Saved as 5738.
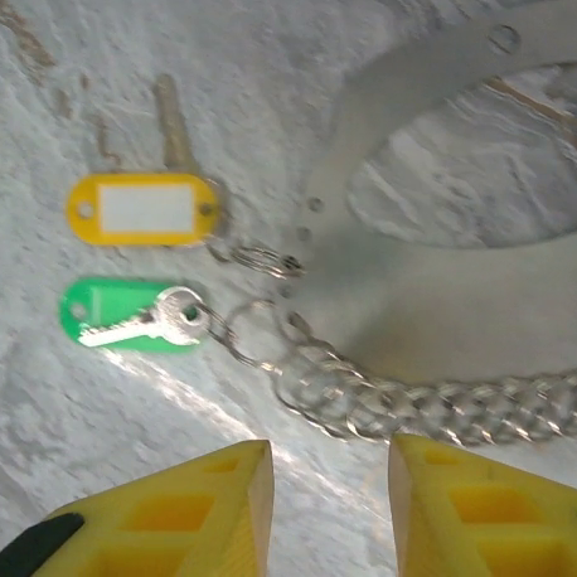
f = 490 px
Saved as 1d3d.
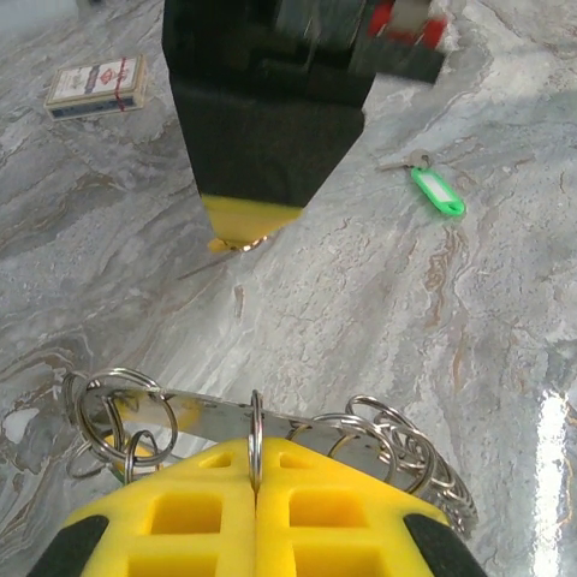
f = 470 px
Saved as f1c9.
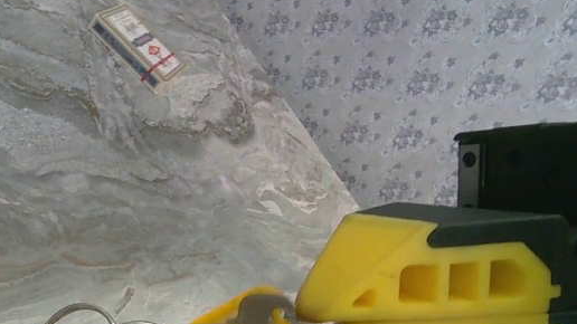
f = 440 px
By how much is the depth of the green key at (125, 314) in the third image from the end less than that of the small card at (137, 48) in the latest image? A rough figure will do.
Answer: 11 inches
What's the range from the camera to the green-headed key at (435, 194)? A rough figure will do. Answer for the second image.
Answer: 12 inches
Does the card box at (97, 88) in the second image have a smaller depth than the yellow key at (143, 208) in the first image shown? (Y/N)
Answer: N
